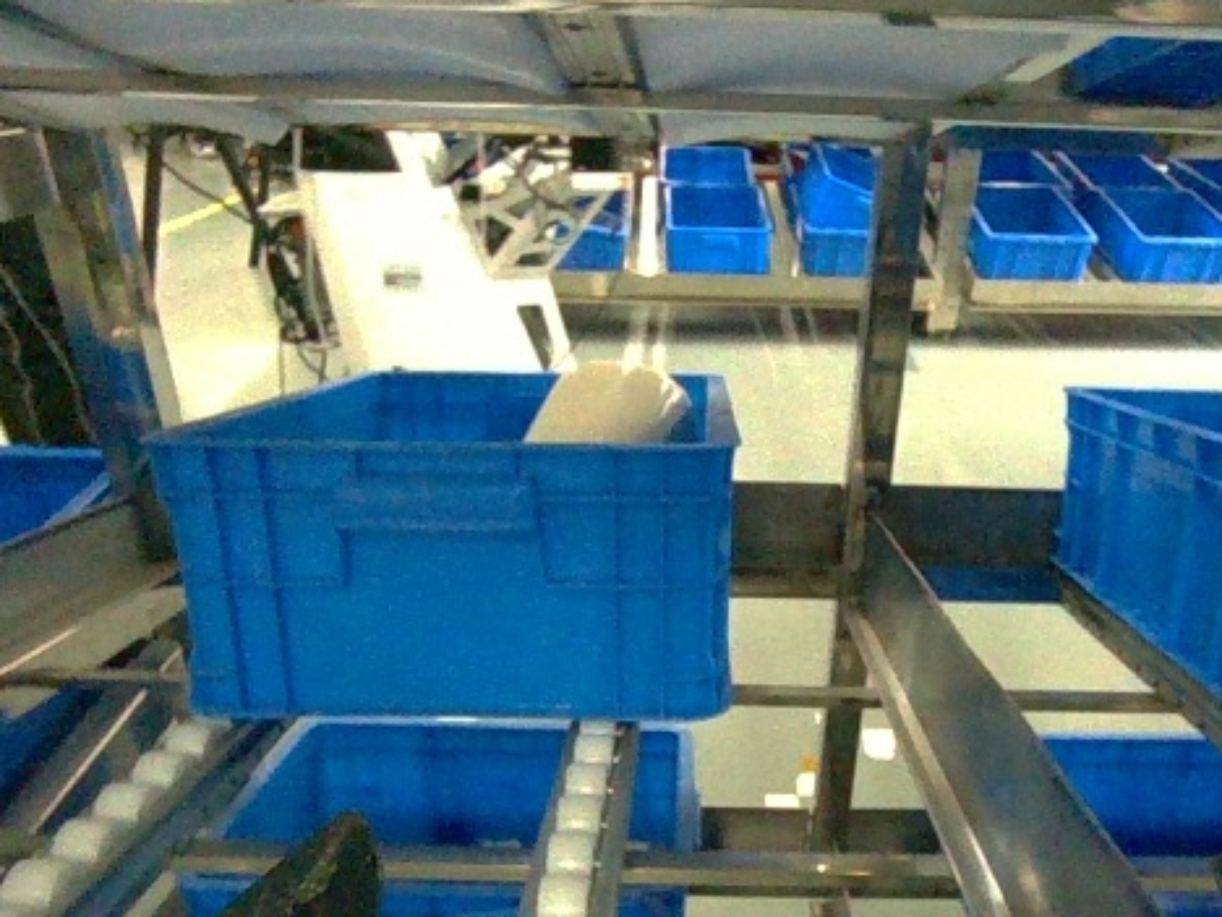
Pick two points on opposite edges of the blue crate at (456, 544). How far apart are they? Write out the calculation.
Actual size ≈ 29.8 cm
Opposite edges: (178, 544), (729, 544)
Size in the image = 729 − 178 = 551 px
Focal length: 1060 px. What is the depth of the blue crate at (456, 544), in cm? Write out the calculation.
Depth = focal length × actual size / size in the image = 1060 × 29.8 / 551 = 57.3 cm
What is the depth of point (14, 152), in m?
0.777
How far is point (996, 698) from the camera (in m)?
0.565
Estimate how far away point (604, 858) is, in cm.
51.5
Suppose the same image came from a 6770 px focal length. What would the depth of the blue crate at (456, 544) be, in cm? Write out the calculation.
Depth = focal length × actual size / size in the image = 6770 × 29.8 / 551 = 366.1 cm
